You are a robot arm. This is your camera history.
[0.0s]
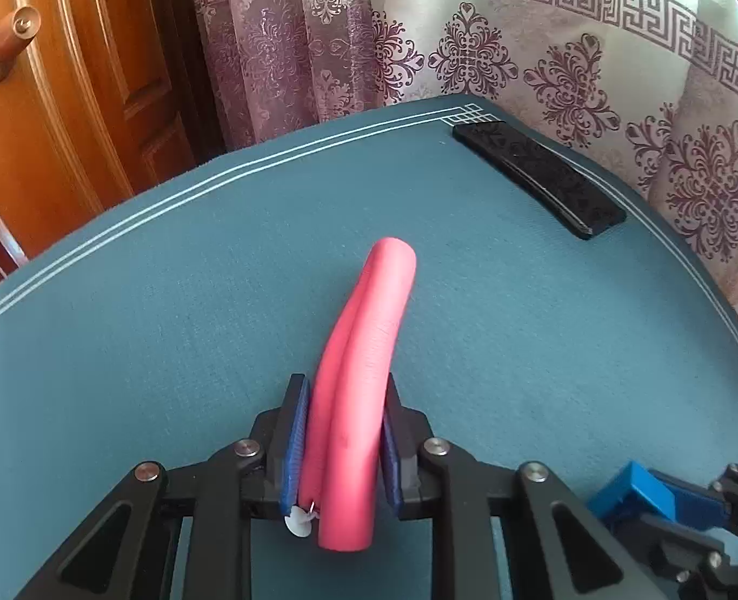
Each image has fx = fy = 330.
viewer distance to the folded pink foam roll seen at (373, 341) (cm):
11
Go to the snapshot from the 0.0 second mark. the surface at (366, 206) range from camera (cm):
21
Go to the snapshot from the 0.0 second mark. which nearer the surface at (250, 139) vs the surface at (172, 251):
surface at (172, 251)
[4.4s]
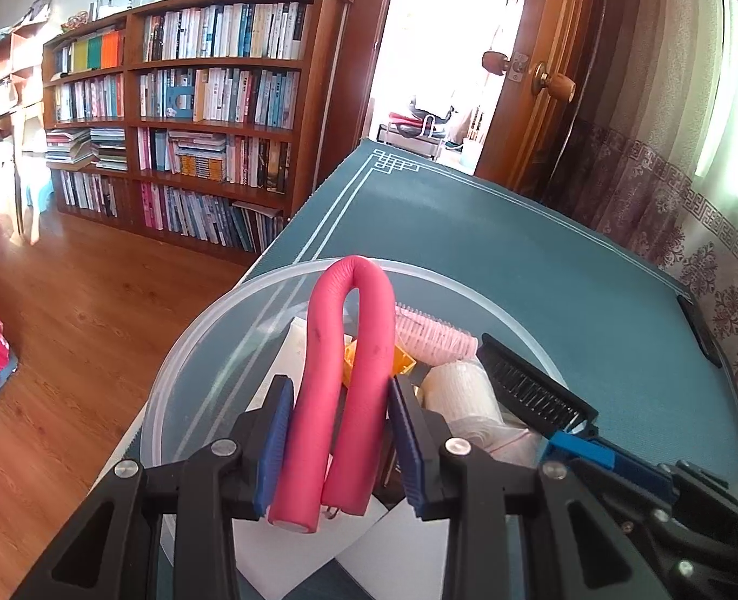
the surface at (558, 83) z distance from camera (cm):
41
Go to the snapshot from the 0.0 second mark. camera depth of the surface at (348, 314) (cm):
12
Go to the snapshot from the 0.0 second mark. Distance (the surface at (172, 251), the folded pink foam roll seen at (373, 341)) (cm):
15
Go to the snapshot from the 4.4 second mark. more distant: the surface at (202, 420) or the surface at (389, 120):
surface at (389, 120)
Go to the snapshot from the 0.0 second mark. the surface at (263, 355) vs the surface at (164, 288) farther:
surface at (164, 288)
